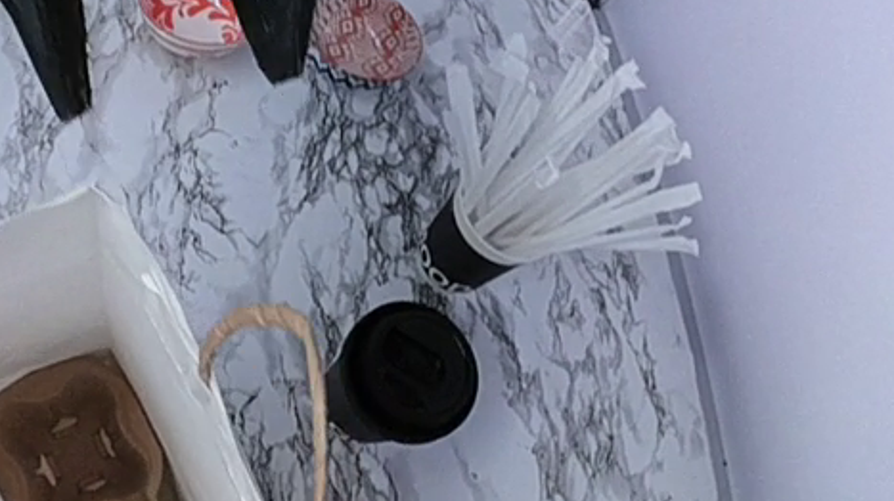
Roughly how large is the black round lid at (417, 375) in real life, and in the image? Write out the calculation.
Real size ≈ 7.9 cm
Opposite edges: (374, 326), (459, 424)
Size in the image = √((459 - 374)² + (424 - 326)²) = 130 px
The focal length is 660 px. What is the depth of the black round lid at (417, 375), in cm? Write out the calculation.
Distance = focal length × real size / size in the image = 660 × 7.9 / 130 = 40.1 cm
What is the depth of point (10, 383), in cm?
34.1
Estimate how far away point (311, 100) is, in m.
0.589
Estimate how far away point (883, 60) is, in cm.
50.6
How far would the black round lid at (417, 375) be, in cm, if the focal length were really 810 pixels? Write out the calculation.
Distance = focal length × real size / size in the image = 810 × 7.9 / 130 = 49.2 cm
